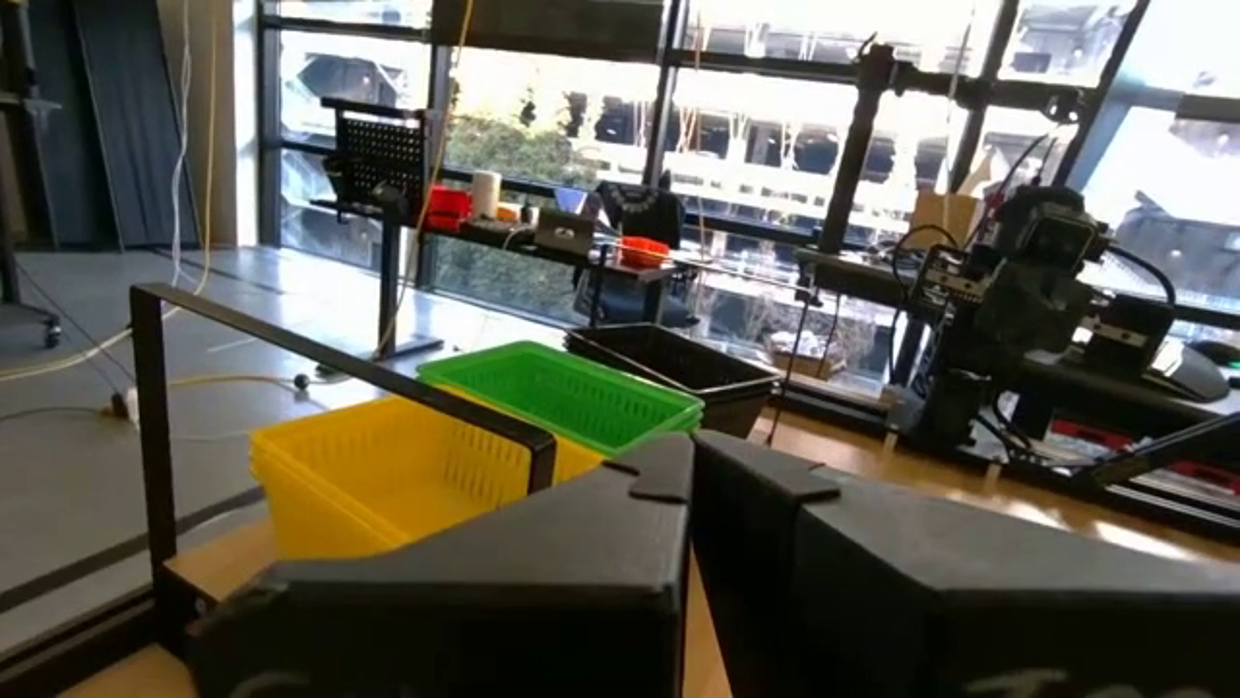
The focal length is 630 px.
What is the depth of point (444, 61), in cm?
346.2
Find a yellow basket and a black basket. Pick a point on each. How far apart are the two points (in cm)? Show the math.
Yellow basket: at (376, 472), depth ≈ 36.2 cm
Black basket: at (721, 390), depth ≈ 48.6 cm
Gap across the image ≈ 22.2 cm
Depth gap = 48.6 - 36.2 = 12.4 cm
Total distance = √(gap across the image² + depth gap²) = √(22.2² + 12.4²) = 25.4 cm
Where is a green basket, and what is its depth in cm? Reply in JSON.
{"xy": [566, 394], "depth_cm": 47.8}
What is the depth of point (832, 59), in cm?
270.7
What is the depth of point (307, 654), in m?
0.04
